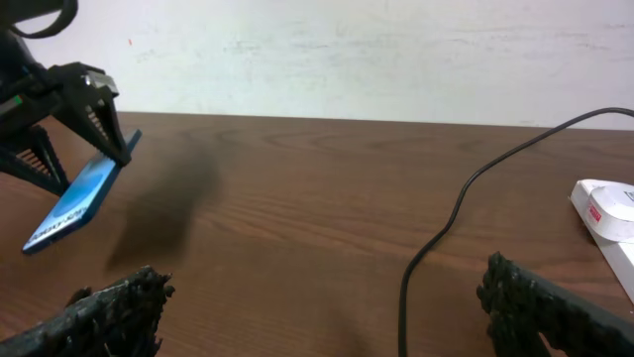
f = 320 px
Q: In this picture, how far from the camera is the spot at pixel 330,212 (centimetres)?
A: About 39.4 centimetres
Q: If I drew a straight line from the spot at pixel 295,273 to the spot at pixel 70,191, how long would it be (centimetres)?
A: About 23.7 centimetres
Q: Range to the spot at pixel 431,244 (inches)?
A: About 13.0 inches
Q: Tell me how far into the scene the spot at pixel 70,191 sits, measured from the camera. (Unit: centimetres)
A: About 31.5 centimetres
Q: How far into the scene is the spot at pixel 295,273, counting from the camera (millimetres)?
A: About 317 millimetres
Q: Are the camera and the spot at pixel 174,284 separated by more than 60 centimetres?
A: No
